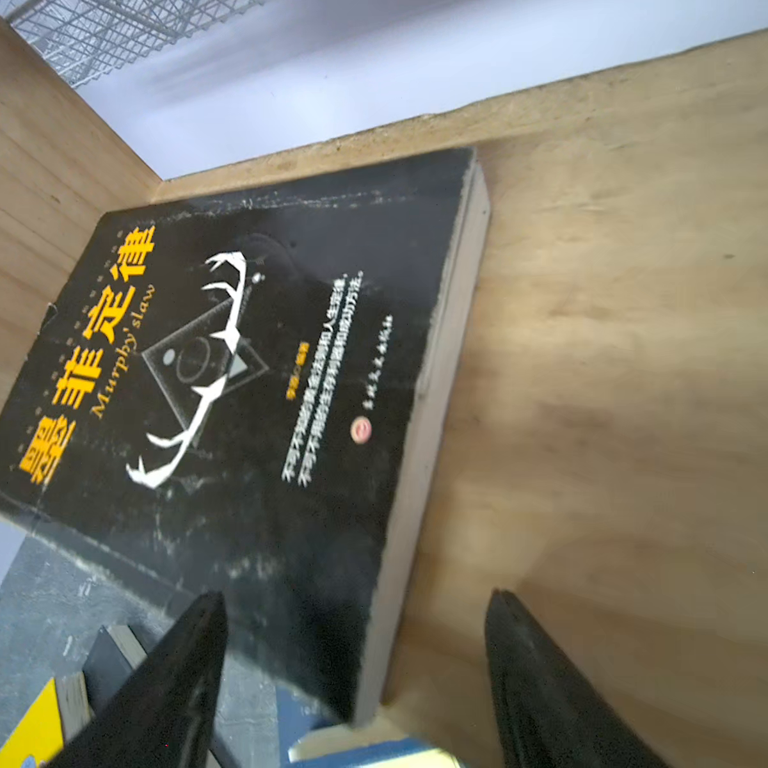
distance from fingertips to the black book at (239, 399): 73 millimeters
